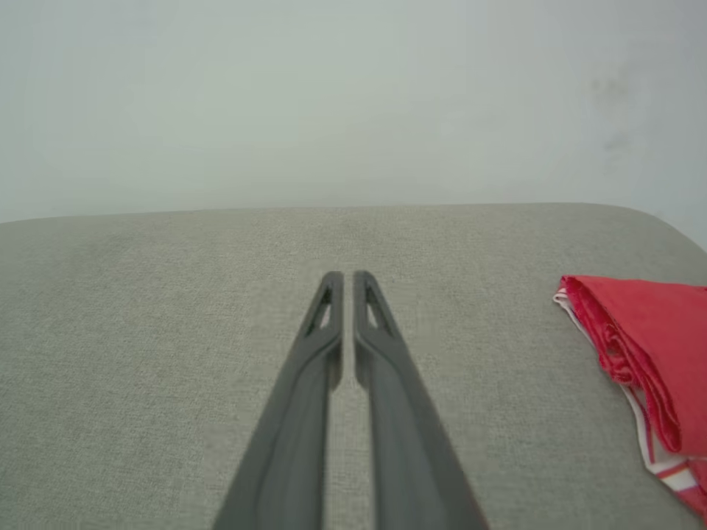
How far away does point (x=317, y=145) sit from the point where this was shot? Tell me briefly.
63.4 centimeters, roughly.
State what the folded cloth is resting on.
The folded cloth is on a grey, fabric-like surface.
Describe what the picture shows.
A two-fingered gripper points over a grey, fabric-like surface with a folded red cloth with white trim at the right edge and a pale wall behind.
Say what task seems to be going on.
The robot may be folding or handling a piece of red cloth, though it isn't touching it.
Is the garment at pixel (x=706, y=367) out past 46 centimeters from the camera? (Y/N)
N.
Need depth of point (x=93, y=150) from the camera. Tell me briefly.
The camera is 68.2 centimeters from point (x=93, y=150).
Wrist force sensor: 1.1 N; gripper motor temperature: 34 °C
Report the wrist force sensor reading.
1.1 N
